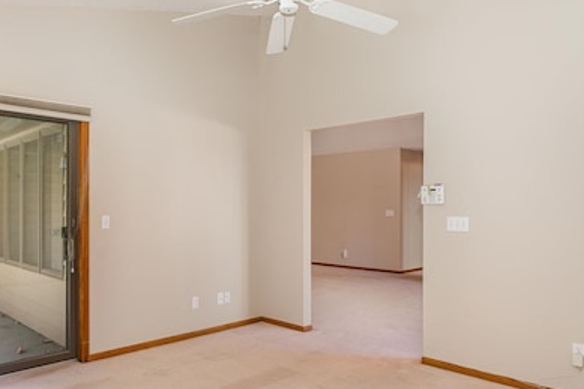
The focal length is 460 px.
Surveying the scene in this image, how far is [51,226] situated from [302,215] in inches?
98.3

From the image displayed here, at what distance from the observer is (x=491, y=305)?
3765mm

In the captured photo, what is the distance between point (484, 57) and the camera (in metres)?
3.79

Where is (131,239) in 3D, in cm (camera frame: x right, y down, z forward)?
(-148, 41, 408)

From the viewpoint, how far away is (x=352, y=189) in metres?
10.4

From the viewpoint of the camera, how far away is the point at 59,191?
3.79 m

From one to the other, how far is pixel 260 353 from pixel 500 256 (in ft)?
6.95

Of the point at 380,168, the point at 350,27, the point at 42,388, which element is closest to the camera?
the point at 42,388

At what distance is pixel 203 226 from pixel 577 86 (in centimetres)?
327

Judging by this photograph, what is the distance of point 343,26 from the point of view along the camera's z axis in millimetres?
4605

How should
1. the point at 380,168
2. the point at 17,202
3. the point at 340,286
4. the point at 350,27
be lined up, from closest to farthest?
1. the point at 17,202
2. the point at 350,27
3. the point at 340,286
4. the point at 380,168

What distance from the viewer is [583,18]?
11.2ft

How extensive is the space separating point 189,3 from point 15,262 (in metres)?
2.73

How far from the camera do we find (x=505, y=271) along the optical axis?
3699 millimetres

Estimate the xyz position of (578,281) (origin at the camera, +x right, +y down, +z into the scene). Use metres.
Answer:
(1.91, 0.60, 3.41)

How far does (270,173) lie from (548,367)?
10.1ft

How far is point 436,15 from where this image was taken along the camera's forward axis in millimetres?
4023

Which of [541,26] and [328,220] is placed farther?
[328,220]

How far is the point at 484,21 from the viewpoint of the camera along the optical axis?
12.5 feet

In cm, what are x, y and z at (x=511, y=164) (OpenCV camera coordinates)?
(158, -21, 367)

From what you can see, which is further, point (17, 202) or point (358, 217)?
point (358, 217)

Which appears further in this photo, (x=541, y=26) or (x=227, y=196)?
(x=227, y=196)

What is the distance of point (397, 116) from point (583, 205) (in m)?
1.54
